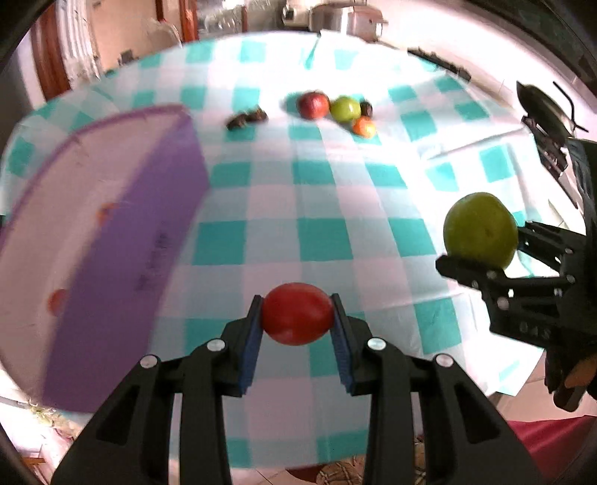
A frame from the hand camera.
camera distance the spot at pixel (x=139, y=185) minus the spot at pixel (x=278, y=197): -13.3 centimetres
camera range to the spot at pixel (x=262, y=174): 29.4 centimetres
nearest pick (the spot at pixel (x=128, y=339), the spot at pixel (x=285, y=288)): the spot at pixel (x=285, y=288)
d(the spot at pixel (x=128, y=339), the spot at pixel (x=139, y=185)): 12.4 centimetres
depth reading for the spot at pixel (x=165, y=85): 32.2 centimetres
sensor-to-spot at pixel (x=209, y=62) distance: 32.3 centimetres
